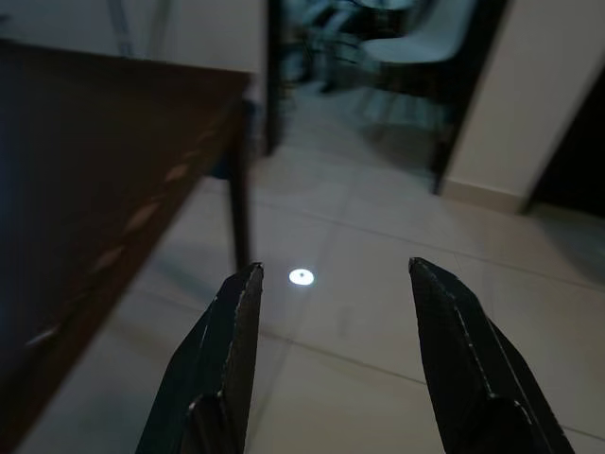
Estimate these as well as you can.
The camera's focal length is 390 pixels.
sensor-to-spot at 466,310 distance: 8.1 cm.
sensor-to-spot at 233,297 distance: 8.6 cm.
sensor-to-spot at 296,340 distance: 99.9 cm.
